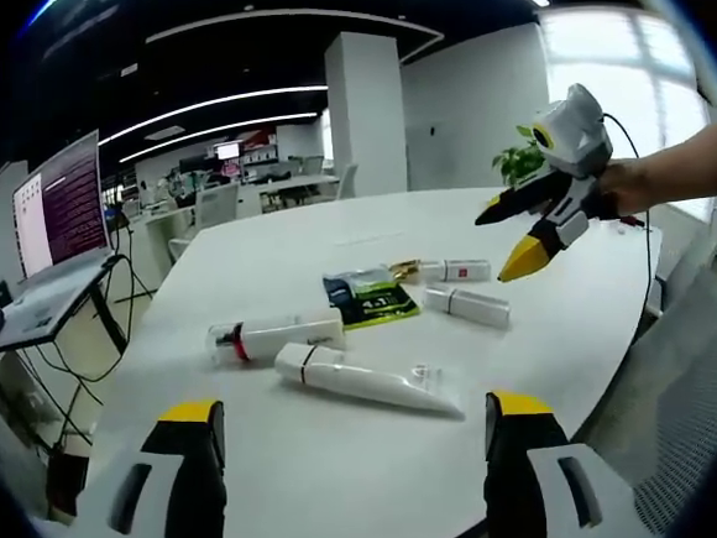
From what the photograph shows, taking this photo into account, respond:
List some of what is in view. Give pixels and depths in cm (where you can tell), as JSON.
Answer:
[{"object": "clear-capped bottle", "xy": [272, 338]}, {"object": "long white tube", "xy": [367, 380], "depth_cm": 22.4}, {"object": "green-and-black sachet", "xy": [371, 297], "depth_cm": 39.1}, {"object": "white table", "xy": [324, 476], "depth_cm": 15.6}]

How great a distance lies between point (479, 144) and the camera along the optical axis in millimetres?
2680

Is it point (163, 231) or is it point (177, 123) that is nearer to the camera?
point (163, 231)

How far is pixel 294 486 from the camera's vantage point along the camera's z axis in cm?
14.6

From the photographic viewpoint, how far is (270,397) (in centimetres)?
23.3

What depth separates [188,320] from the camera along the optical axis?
36.4 centimetres

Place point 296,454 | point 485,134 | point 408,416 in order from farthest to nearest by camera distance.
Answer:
point 485,134 → point 408,416 → point 296,454

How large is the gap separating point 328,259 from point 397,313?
0.808 ft

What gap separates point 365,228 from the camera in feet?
2.44

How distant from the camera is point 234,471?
15.2cm

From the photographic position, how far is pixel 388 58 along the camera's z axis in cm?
255.3

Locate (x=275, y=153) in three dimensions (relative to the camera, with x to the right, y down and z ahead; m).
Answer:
(-1.980, -2.767, 5.612)

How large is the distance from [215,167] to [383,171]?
145.85 inches

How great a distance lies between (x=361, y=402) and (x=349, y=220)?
2.213 ft

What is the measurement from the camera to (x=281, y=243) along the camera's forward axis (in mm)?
683

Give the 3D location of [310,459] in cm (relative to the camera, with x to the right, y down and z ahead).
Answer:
(-3.9, 15.6, 17.1)

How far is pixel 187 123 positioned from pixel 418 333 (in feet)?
21.74

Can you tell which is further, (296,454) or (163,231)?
(163,231)
